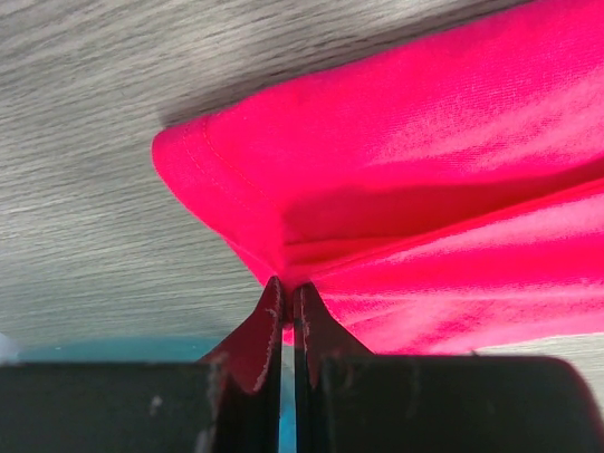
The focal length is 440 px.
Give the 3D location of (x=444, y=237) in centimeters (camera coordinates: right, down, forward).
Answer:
(5.0, 0.4, 15.3)

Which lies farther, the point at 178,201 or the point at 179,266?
the point at 179,266

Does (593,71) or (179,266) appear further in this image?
(179,266)

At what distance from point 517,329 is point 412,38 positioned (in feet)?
0.480

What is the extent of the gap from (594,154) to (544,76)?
3.6 cm

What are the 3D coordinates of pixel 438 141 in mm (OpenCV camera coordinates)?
(39, -24, 124)

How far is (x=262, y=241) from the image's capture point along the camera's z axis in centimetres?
16.2

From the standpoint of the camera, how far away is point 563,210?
0.142 m

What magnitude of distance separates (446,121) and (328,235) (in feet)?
0.201

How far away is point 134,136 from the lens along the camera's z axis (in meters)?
0.139

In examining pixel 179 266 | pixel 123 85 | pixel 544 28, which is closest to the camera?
pixel 544 28

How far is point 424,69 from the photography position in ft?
0.363

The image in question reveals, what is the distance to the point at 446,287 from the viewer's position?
6.57 inches

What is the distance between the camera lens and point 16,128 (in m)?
0.139

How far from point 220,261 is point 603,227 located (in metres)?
0.143

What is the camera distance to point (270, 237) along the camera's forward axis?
0.161 meters

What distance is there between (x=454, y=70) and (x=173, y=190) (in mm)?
93

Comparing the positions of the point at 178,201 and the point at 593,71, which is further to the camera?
the point at 178,201

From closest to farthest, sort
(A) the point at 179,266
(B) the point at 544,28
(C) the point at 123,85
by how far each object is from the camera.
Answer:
(B) the point at 544,28 → (C) the point at 123,85 → (A) the point at 179,266

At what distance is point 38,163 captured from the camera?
0.492 feet

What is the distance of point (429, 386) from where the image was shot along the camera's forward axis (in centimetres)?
3.3

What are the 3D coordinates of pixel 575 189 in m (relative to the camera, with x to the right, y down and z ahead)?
(0.087, -0.012, 0.138)

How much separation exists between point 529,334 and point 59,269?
0.217 meters
